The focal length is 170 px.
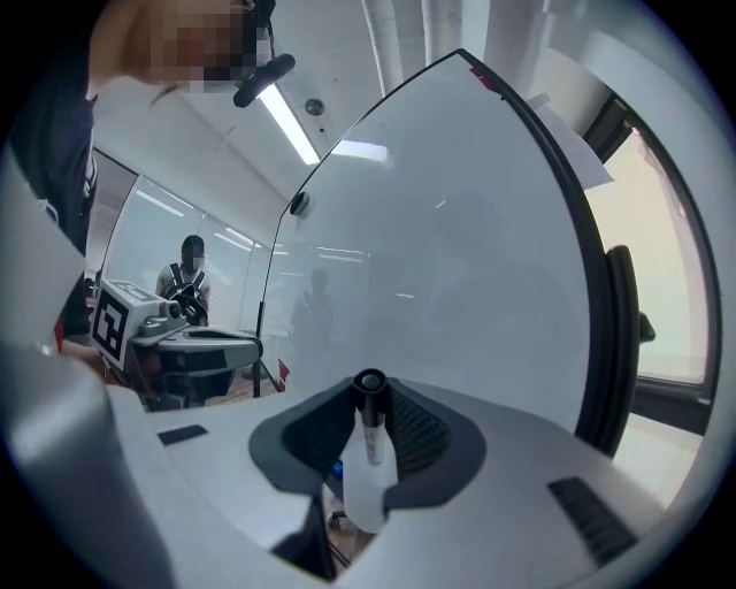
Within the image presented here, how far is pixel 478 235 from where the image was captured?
15.5cm

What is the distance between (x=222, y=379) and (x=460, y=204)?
0.32 metres

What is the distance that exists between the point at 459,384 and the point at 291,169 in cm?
355.8

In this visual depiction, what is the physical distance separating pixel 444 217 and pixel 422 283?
8.3cm

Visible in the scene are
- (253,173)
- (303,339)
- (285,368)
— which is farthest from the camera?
(253,173)

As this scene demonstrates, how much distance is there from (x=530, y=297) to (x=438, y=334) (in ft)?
0.31

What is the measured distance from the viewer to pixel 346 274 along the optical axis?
324 millimetres

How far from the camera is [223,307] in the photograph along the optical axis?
96.11 inches

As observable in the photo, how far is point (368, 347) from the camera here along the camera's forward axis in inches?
9.81

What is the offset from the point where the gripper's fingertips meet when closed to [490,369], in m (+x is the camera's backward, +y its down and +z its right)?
(-0.023, 0.014, 0.114)

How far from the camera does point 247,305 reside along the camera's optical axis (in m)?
2.87

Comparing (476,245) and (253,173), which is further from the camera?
(253,173)

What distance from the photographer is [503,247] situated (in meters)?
0.14

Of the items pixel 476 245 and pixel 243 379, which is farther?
pixel 243 379

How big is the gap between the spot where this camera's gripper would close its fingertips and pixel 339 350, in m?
0.21

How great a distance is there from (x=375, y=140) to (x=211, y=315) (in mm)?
3314

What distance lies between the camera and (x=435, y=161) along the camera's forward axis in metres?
0.20

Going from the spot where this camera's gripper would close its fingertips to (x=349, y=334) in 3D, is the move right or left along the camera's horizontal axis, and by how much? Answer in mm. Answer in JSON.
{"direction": "left", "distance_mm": 30}

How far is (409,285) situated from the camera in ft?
0.70

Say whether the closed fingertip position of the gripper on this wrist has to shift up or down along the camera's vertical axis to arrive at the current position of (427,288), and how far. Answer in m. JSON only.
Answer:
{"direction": "up", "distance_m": 0.060}

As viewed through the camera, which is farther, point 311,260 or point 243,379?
point 243,379

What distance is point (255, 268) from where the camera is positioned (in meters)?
2.96

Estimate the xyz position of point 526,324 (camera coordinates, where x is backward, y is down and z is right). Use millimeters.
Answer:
(-114, 25, 129)

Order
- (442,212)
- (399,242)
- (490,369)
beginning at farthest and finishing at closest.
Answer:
1. (399,242)
2. (442,212)
3. (490,369)

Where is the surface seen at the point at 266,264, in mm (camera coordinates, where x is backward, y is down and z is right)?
(-3164, -612, -2101)

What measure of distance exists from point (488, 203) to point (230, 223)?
3400 millimetres

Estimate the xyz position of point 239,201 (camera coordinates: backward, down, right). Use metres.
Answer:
(-2.319, -1.565, -2.210)
